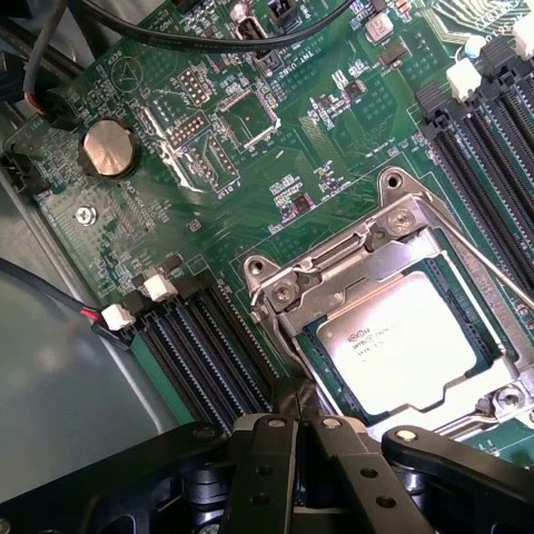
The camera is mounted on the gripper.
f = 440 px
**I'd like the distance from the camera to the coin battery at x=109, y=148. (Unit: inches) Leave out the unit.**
6.3

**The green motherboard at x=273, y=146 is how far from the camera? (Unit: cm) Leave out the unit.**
15.3

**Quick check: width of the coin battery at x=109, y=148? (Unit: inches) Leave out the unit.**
0.7

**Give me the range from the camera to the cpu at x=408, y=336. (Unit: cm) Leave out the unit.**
14.6

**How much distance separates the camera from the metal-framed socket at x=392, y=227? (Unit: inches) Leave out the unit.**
5.6

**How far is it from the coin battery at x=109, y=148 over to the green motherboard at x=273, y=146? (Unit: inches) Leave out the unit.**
2.4

